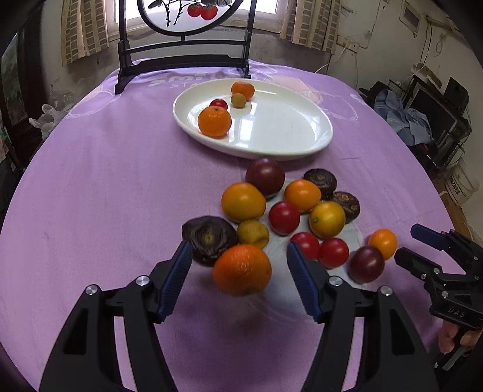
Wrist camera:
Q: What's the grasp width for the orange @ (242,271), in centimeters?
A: 4.2 cm
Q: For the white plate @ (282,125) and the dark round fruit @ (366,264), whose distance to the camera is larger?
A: the white plate
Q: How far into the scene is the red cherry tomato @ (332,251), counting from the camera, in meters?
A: 0.145 m
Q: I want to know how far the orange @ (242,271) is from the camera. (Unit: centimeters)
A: 11.6 cm
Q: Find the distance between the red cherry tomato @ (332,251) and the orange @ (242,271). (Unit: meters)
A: 0.086 m
